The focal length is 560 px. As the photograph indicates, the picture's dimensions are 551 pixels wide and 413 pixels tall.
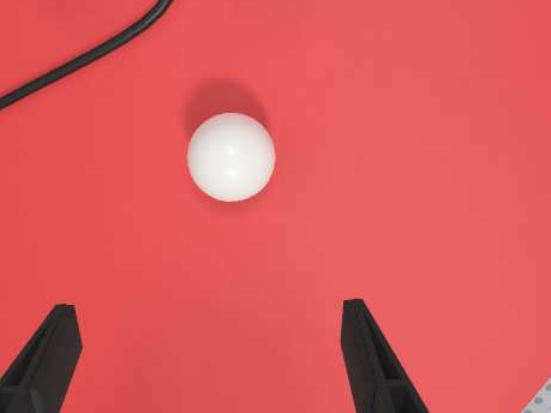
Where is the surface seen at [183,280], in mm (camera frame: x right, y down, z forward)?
(-50, 40, 299)

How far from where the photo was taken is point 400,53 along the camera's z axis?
10.07 inches

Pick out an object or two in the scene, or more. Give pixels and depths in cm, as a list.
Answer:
- ball [231, 156]: 23.6 cm

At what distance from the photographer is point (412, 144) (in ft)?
0.877

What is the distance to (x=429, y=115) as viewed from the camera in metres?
0.263

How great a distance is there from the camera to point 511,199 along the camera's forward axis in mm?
271

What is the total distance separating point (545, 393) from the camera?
1.167 m

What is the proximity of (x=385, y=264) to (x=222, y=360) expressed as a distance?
105 millimetres

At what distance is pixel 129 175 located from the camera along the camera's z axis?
0.284 m

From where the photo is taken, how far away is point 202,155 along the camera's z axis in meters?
0.239

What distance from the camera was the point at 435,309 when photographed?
0.291 meters

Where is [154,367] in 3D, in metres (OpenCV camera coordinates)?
(-0.069, 0.092, 0.317)
